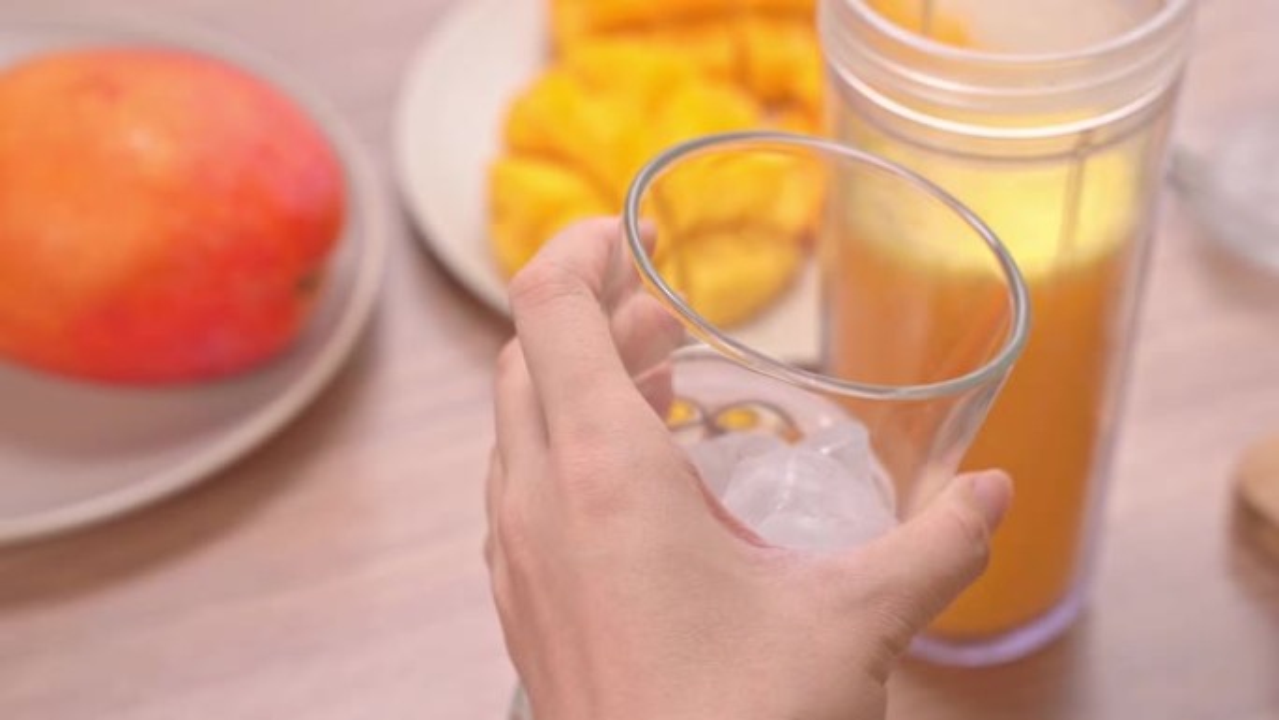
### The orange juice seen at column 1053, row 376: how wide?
69 mm

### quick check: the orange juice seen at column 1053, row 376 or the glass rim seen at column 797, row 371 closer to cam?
the glass rim

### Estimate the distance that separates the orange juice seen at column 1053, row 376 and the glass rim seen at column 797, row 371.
142 mm

